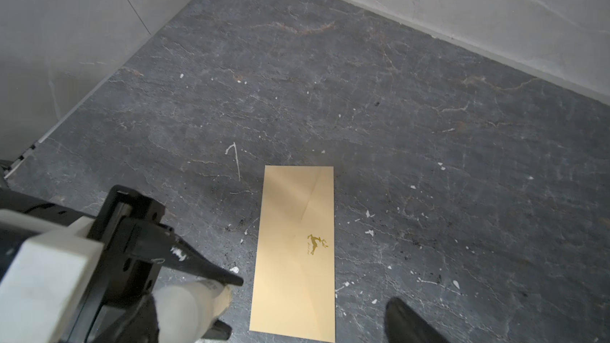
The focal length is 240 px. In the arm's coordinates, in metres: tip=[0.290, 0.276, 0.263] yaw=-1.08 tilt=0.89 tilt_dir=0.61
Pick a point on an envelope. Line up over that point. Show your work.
Envelope: pixel (292, 309)
Where the gripper would land: (296, 289)
Offset right in the image ≈ -0.006 m
Offset up in the image ≈ -0.022 m
Image right, in the arm's axes = (cos(yaw), sin(yaw)) = (cos(-1.08), sin(-1.08)) = (0.471, -0.882)
Image up, in the arm's axes = (-sin(yaw), cos(yaw)) = (0.882, 0.471)
Move = offset right * image right + offset up * image up = -0.006 * (0.471, -0.882) + (-0.022) * (0.882, 0.471) = (-0.022, -0.005) m
New position = tip + move = (0.290, 0.276) + (-0.022, -0.005) = (0.268, 0.271) m
Distance to move = sqrt((-0.022)^2 + (-0.005)^2) = 0.023 m
Lined up before moving (within 0.02 m)? 0.023 >= 0.02, so no
